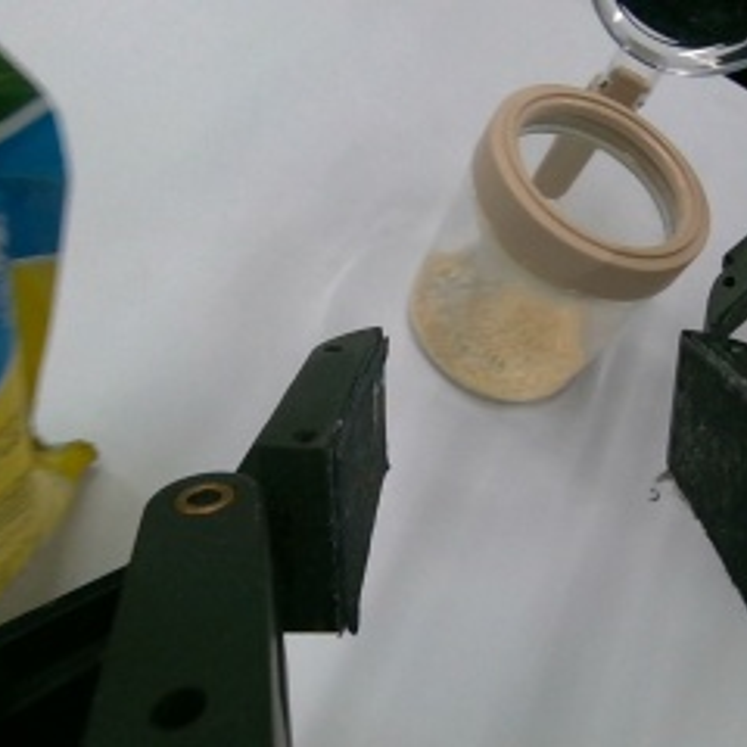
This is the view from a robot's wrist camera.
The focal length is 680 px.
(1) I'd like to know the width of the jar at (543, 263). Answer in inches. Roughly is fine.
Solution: 3 in, roughly.
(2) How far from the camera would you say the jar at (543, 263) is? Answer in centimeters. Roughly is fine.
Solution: 20 cm from the camera.
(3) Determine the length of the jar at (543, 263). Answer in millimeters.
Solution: It's about 117 mm long.
